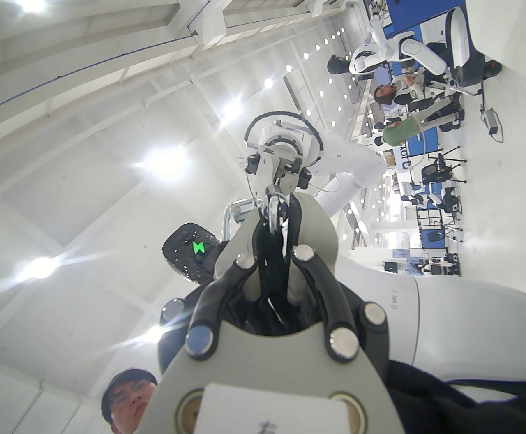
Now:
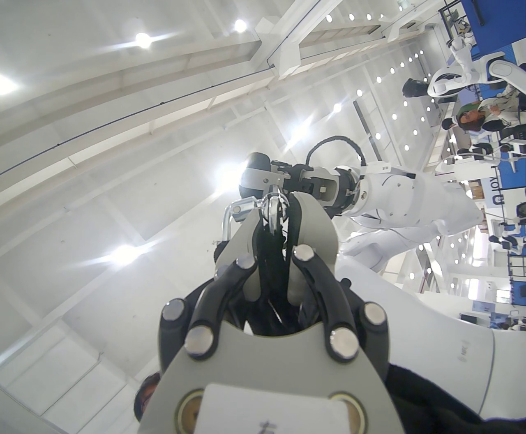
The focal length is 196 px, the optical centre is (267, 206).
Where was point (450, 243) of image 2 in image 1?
[371, 205]
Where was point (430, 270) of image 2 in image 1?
[358, 230]
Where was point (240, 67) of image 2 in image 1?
[157, 33]
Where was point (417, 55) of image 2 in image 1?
[339, 33]
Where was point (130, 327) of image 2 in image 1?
[68, 346]
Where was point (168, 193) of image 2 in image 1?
[84, 187]
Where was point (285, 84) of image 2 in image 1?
[211, 55]
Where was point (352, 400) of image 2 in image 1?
on the gripper
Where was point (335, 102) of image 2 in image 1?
[266, 78]
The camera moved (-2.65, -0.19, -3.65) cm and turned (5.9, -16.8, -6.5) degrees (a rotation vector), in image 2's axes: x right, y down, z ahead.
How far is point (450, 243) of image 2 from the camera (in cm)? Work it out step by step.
Same point in image 1: (371, 205)
Lens distortion: too large to triangulate
Depth by eye ~ 513.5 cm
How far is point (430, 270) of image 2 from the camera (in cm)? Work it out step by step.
Same point in image 1: (358, 230)
Lens distortion: too large to triangulate
Depth by eye ~ 514.8 cm
